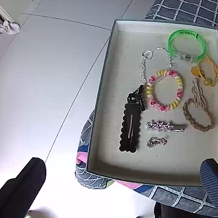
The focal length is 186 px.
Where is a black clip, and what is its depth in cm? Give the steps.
Pixel: (130, 129)
Edge pixels: (127, 152), (137, 88)
Span in the image = √((137 - 127)² + (152 - 88)²) = 65 px
True span ≈ 10.8 cm
Depth = focal length × true span / span in the image = 186 × 10.8 / 65 = 30.9 cm
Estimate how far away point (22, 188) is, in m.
0.08
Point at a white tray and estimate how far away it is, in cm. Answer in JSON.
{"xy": [109, 93], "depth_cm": 32.7}
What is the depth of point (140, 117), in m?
0.30
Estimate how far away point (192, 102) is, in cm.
29.9
